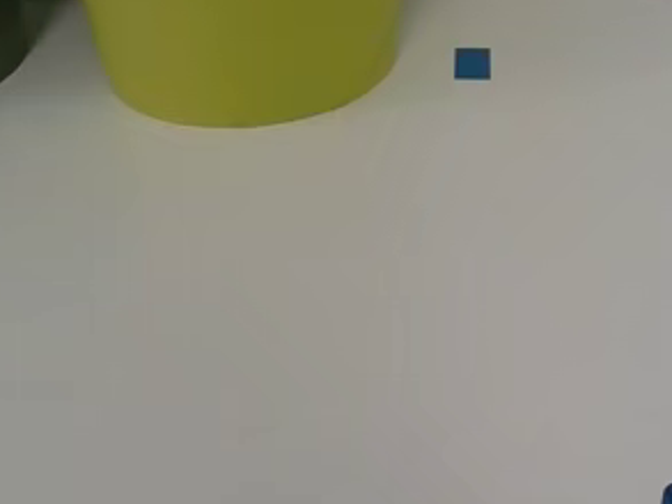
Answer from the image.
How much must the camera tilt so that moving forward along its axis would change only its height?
53 deg.
